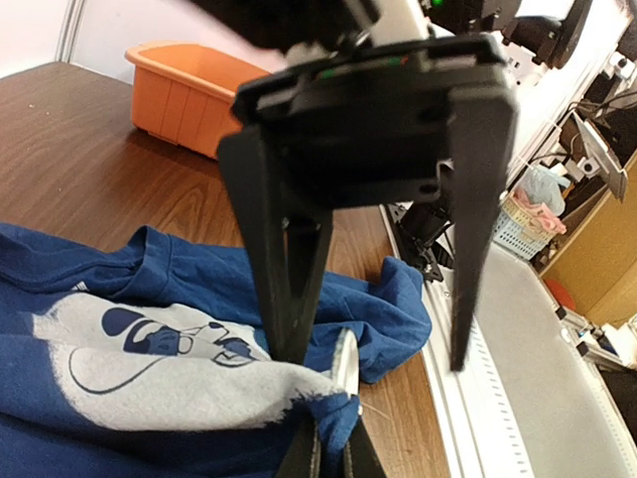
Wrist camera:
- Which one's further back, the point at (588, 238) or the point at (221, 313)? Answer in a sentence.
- Of the two, the point at (588, 238) and the point at (221, 313), the farther is the point at (588, 238).
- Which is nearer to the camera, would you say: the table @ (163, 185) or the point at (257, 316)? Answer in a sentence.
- Of the two, the table @ (163, 185) and the point at (257, 316), the one nearest the camera is the point at (257, 316).
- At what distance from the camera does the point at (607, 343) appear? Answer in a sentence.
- Seen from the camera, the point at (607, 343) lies at a depth of 67.2 centimetres.
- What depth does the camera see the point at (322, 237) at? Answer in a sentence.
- The camera is separated from the point at (322, 237) by 14.2 centimetres.
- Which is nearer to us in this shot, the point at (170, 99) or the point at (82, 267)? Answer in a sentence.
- Of the point at (170, 99) and the point at (82, 267), the shallower in depth is the point at (82, 267).
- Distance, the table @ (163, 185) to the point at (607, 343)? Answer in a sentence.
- The segment joining the table @ (163, 185) and the point at (607, 343) has a length of 107.9 centimetres.
